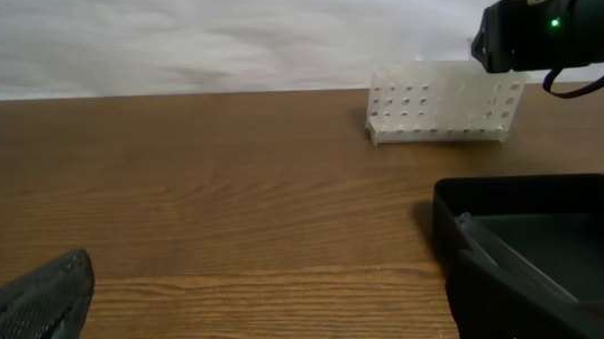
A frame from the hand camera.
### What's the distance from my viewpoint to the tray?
About 334 mm.

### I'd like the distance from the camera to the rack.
About 459 mm.

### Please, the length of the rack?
About 187 mm.

